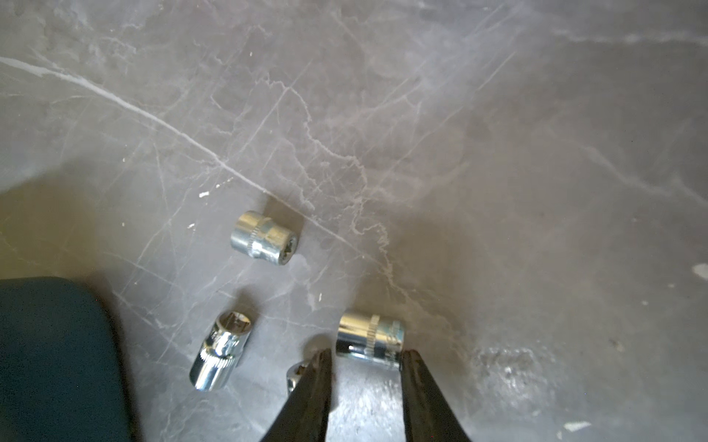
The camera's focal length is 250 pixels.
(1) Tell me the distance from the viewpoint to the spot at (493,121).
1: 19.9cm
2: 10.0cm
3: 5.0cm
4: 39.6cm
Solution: 2: 10.0cm
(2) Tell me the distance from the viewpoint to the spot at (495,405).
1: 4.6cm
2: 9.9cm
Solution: 2: 9.9cm
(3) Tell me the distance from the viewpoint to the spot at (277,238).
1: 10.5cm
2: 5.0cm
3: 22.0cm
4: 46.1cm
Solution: 1: 10.5cm
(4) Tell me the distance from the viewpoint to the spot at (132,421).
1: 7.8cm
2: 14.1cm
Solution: 2: 14.1cm
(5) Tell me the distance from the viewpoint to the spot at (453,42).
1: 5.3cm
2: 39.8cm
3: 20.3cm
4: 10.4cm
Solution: 4: 10.4cm
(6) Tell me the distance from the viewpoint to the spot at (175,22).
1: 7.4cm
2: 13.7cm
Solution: 2: 13.7cm
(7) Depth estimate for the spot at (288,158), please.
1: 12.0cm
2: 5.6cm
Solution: 1: 12.0cm
